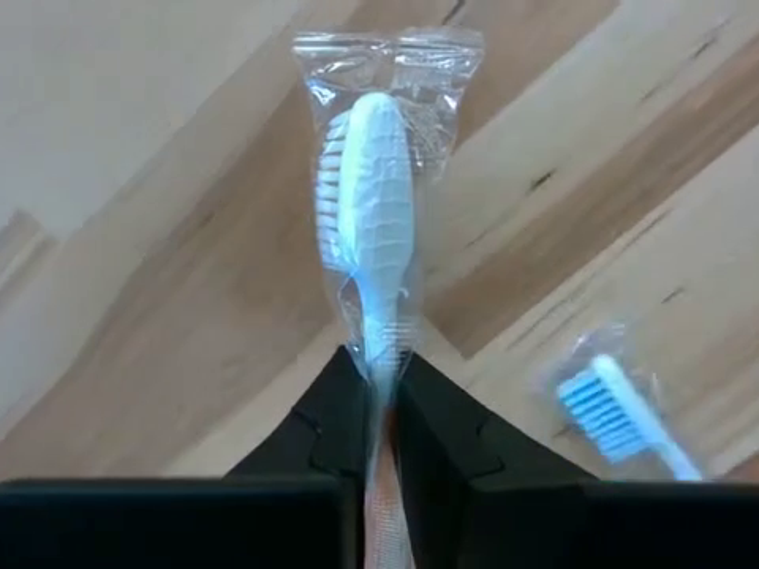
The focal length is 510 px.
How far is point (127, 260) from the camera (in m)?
0.113
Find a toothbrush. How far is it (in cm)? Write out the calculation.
Position in the image: (615, 418)
Edge pixels: (601, 453), (654, 413)
Size in pixels = √((654 - 601)² + (453 - 413)²) = 66 px
True size ≈ 1.8 cm
Distance = focal length × true size / size in pixels = 510 × 1.8 / 66 = 13.9 cm
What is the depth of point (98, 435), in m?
0.127
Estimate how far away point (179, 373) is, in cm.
12.4
